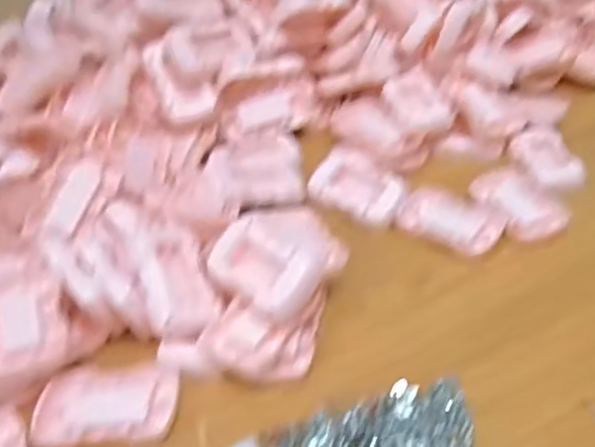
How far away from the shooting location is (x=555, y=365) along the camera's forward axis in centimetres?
45.9

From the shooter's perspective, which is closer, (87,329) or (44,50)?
(87,329)

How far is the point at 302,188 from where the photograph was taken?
63.2 cm

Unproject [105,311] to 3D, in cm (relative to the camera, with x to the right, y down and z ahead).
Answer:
(-13.1, 6.3, 50.3)

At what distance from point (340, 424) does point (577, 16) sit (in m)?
0.572

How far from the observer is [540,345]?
0.473 m

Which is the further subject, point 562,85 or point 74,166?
point 562,85

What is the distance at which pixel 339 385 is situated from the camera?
1.535 feet

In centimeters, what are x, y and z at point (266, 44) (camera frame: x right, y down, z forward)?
(-2.7, -18.4, 71.7)

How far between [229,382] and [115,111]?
0.294m

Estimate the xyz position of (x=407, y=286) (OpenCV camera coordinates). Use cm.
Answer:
(9.1, 5.1, 53.4)

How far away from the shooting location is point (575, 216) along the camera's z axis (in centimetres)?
56.6

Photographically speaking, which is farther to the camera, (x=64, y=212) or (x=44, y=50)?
(x=44, y=50)

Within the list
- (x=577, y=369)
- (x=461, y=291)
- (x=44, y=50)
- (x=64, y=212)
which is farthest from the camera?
(x=44, y=50)

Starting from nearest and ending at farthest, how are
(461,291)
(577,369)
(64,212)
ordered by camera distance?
(577,369) < (461,291) < (64,212)

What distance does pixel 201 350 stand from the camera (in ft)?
1.594

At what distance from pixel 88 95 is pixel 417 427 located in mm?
477

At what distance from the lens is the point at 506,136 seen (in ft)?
2.185

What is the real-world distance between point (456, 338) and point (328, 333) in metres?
0.094

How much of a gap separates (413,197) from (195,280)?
0.684 feet

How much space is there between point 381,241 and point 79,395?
26.1cm

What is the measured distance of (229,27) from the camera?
71.8 cm

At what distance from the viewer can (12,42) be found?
728 mm
